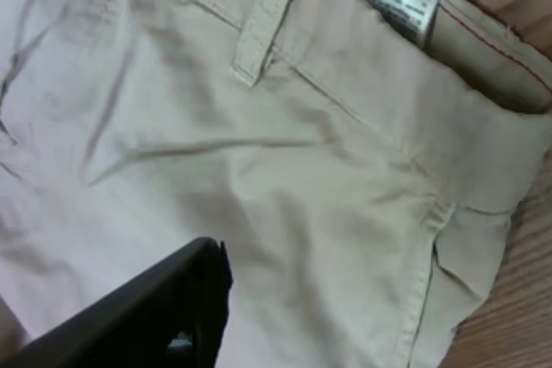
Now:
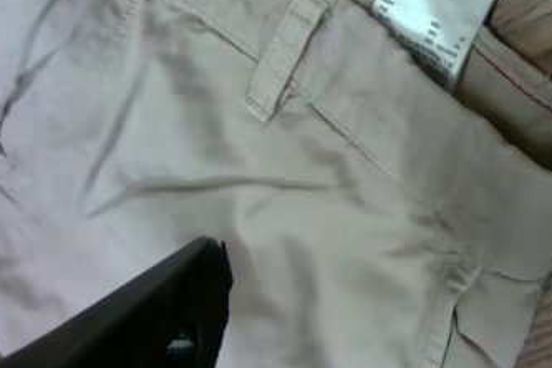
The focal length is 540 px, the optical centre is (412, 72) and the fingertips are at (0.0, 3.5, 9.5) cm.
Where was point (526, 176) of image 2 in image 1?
[488, 117]
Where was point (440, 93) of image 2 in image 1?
[410, 49]
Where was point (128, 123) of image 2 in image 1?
[122, 94]
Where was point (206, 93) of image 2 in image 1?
[194, 62]
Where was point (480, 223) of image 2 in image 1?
[451, 164]
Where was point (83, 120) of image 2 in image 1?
[79, 94]
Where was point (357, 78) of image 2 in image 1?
[334, 40]
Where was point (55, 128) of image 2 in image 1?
[53, 103]
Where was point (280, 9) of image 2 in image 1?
out of view
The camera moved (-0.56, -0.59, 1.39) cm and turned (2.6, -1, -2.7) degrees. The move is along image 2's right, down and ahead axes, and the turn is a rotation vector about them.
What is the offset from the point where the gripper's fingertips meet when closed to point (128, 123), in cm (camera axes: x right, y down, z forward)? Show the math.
In image 1: (122, 94)
Lens distortion: small
Corrected for the turn = (122, 94) rotated by (-2.6, 1, 2.7) degrees = (132, 105)
Parallax in y = 105 - 123 = -18 px
Pixels from centre = 105 - 72 = 33 px
Depth = (focal length * move down - pixels from centre * move ahead) / parallax = (540 * (-0.59) - 33 * 1.39) / (-18) = (-318.6 - 45.87) / (-18) = -364.47 / (-18) = 20.2 cm
Right of the camera = (x - centre x) * depth / focal length = (128 - 412) * 20.2 / 540 = -10.6 cm
Down from the camera = (y - centre y) * depth / focal length = (123 - 72) * 20.2 / 540 = 1.9 cm
From the fingertips = (right, down, depth) - fingertips = (-10.6, 1.9, 20.2) - (0.0, 3.5, 9.5) = (-10.6, -1.6, 10.7) cm
Is that point where the fingertips would close? no
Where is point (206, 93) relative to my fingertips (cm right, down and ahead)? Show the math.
In image 1: (194, 62)
Lens distortion: small
Corrected for the turn = (194, 62) rotated by (-2.6, 1, 2.7) degrees = (205, 77)
Parallax in y = 77 - 93 = -16 px
Pixels from centre = 77 - 72 = 5 px
Depth = (focal length * move down - pixels from centre * move ahead) / parallax = (540 * (-0.59) - 5 * 1.39) / (-16) = (-318.6 - 6.95) / (-16) = -325.55 / (-16) = 20.3 cm
Right of the camera = (x - centre x) * depth / focal length = (206 - 412) * 20.3 / 540 = -7.7 cm
Down from the camera = (y - centre y) * depth / focal length = (93 - 72) * 20.3 / 540 = 0.8 cm
From the fingertips = (right, down, depth) - fingertips = (-7.7, 0.8, 20.3) - (0.0, 3.5, 9.5) = (-7.7, -2.7, 10.8) cm
Is that point where the fingertips would close? no
